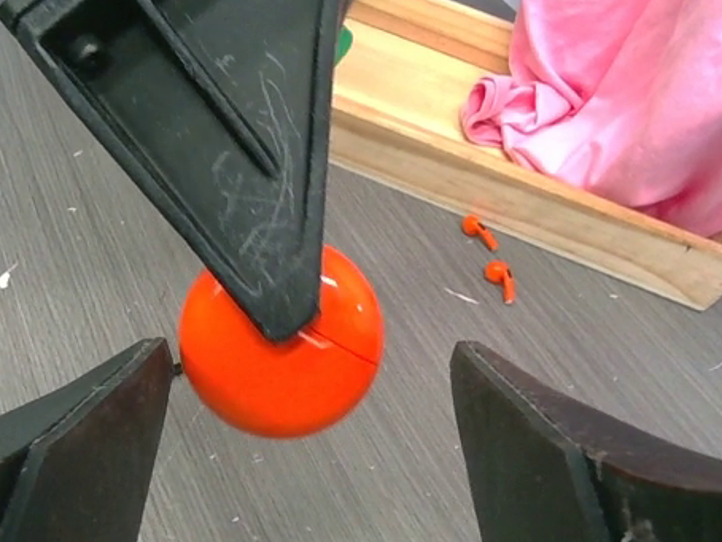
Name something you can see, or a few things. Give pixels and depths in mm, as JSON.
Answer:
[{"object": "orange case", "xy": [280, 391], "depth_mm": 142}]

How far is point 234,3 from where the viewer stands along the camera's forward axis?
0.422 ft

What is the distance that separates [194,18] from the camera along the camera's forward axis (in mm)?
128

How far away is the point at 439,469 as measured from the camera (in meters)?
0.346

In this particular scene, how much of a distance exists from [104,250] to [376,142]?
0.208m

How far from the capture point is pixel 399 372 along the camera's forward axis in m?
0.381

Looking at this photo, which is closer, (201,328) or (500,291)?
(201,328)

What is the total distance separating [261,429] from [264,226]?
4.8 centimetres

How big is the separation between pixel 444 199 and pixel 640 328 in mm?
168

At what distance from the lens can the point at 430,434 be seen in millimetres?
359

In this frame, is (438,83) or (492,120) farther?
(438,83)

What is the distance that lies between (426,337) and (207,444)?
6.10 inches

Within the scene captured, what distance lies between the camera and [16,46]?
0.495 metres

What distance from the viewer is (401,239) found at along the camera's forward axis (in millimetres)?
457

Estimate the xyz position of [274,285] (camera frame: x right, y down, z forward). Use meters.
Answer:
(-0.019, 0.003, 0.134)

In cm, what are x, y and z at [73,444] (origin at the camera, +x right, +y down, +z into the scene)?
(-4.4, 2.6, 9.1)

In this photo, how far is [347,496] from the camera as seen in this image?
0.323m

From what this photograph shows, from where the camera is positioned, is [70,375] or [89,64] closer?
[89,64]
